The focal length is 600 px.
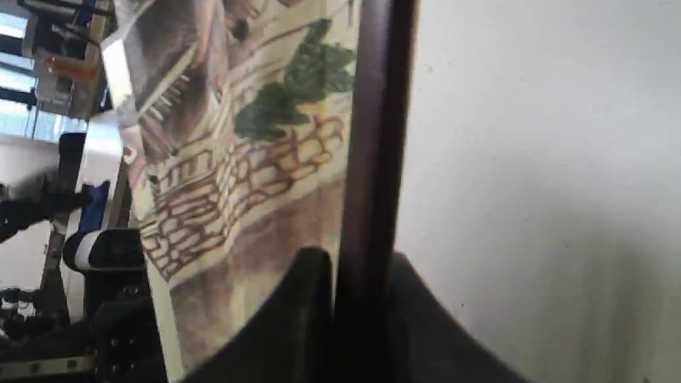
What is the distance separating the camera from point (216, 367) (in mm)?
75

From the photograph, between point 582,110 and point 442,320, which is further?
point 582,110

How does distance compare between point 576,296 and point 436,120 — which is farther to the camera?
point 436,120

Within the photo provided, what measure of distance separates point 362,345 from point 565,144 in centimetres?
19.0

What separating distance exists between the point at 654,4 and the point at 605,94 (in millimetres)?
39

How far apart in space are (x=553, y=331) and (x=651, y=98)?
0.101 meters

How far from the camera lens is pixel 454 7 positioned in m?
0.351

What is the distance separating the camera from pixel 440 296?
1.041 feet

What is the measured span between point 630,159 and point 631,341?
6.7 cm

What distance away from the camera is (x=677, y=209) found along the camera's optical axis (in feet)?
0.689

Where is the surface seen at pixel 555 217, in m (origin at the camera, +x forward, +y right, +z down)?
(0.257, 0.092, 0.011)

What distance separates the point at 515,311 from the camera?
0.270 meters

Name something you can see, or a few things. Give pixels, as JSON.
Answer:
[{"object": "painted leaf", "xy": [238, 116]}]

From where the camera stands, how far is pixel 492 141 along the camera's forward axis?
30.0 cm

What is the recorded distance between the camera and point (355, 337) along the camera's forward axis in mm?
100

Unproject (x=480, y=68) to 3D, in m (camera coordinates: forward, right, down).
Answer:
(0.320, 0.075, -0.066)

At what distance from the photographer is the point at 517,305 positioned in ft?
0.882

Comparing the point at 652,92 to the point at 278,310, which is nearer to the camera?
the point at 278,310
